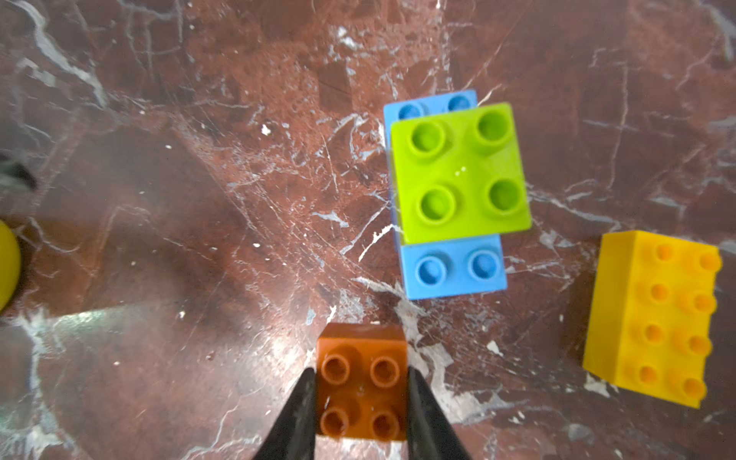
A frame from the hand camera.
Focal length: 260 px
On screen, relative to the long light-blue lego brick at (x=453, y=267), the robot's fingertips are lower.
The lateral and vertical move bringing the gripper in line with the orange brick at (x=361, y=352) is 0.0 in to the left and 0.5 in up.
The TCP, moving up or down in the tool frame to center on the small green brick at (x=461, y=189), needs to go 2.7 in up.
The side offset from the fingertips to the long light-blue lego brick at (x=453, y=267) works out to 1.1 in to the right.
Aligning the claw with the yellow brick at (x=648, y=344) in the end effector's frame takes 4.7 in to the right and 0.1 in up.
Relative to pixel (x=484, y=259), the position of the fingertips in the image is lower.
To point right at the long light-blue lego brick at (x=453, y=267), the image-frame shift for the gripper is up.
